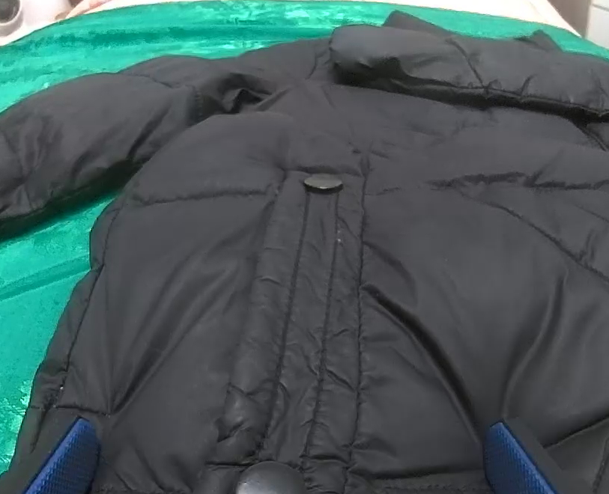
- Camera-to-spot at [140, 141] range? (Unit: cm) Number only.
= 21.4
- Tell me the depth offset from the spot at [502, 183] to the spot at [46, 85]. (Unit: cm) Number only.
= 26.7
- How much extra distance from the camera does the spot at [478, 118] have compared with the spot at [306, 331]? (Unit: cm) Number only.
= 13.2
